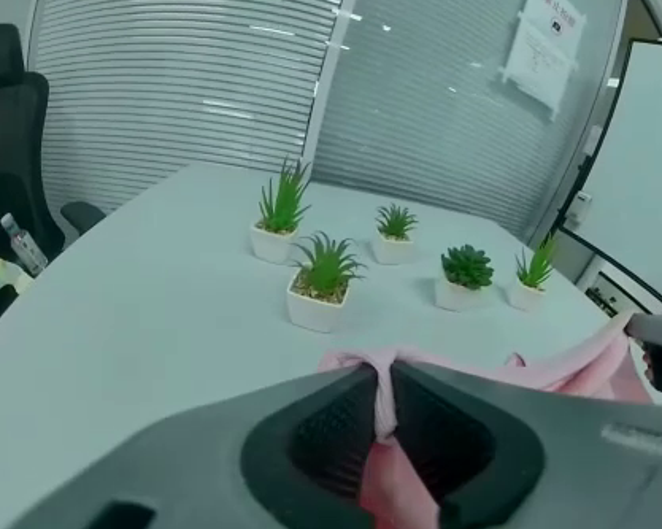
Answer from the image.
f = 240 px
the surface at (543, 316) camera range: 12.0 inches
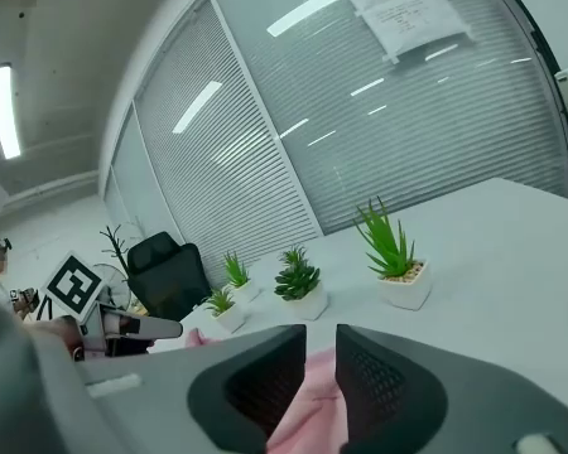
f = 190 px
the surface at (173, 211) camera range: 55.9 inches
